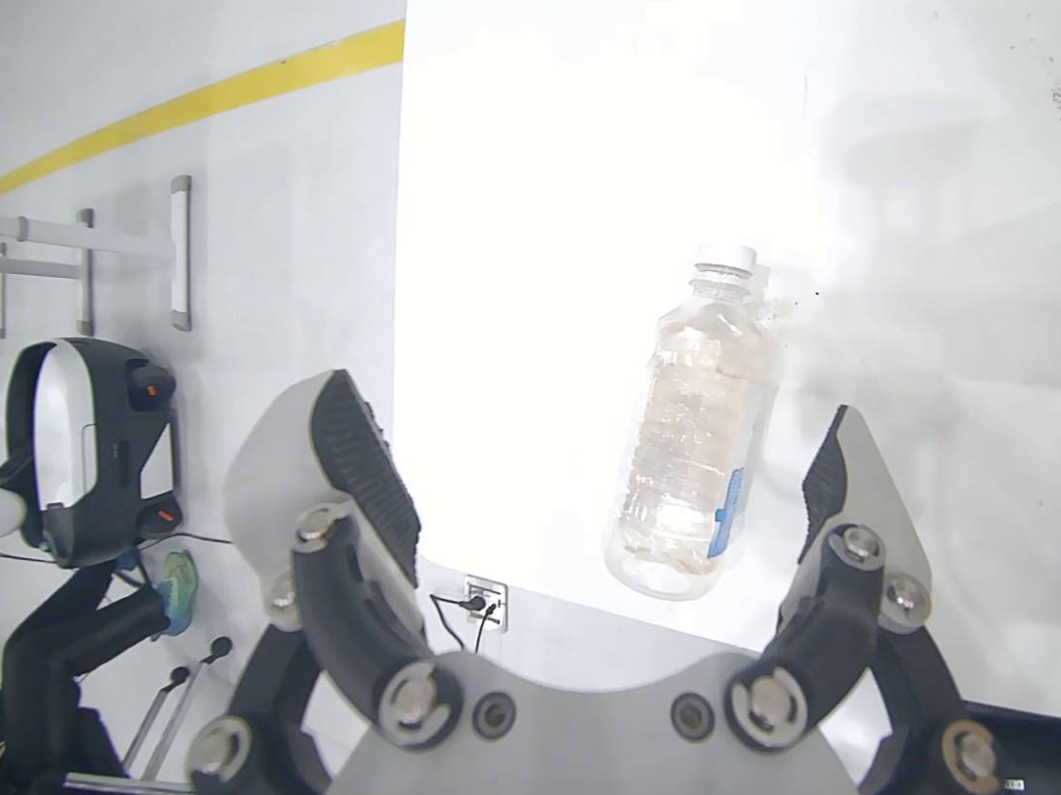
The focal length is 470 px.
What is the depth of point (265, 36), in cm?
123.5
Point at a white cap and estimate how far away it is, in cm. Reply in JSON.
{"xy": [734, 258], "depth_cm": 22.4}
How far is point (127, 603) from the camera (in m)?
1.305
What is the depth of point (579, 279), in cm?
30.0
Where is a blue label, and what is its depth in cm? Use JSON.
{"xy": [729, 509], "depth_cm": 23.3}
